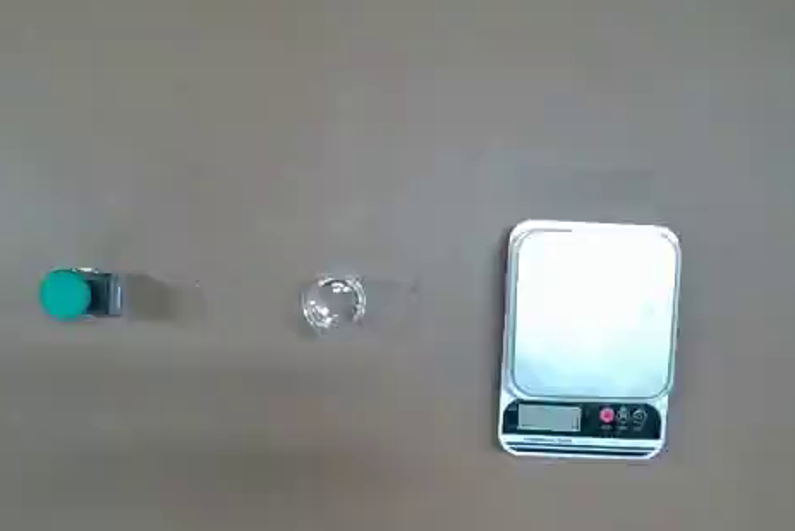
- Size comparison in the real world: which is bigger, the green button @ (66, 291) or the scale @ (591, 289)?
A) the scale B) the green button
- A)
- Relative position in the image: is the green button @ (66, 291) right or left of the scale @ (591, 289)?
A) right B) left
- B)
